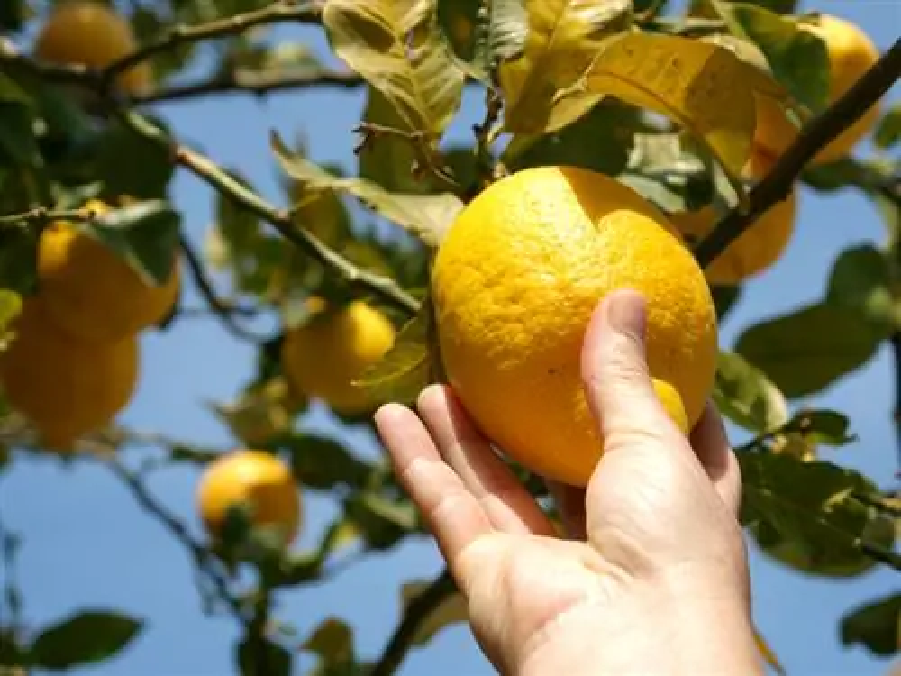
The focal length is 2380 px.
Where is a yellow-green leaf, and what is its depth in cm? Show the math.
Position in the image: (685, 89)
Opposite edges: (599, 54), (755, 118)
Size in the image = sqrt((755 - 599)**2 + (118 - 54)**2) = 169 px
Physical size ~ 6.2 cm
Depth = focal length * physical size / size in the image = 2380 * 6.2 / 169 = 87.3 cm
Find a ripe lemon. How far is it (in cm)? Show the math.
Position in the image: (548, 310)
Opposite edges: (559, 480), (570, 170)
Size in the image = sqrt((570 - 559)**2 + (480 - 170)**2) = 310 px
Physical size ~ 10.8 cm
Depth = focal length * physical size / size in the image = 2380 * 10.8 / 310 = 82.9 cm
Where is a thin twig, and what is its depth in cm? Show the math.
Position in the image: (273, 215)
Opposite edges: (118, 114), (413, 312)
Size in the image = sqrt((413 - 118)**2 + (312 - 114)**2) = 355 px
Physical size ~ 16.3 cm
Depth = focal length * physical size / size in the image = 2380 * 16.3 / 355 = 109.3 cm
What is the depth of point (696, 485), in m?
0.79
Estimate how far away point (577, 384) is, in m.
0.82
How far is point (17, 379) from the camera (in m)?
1.25
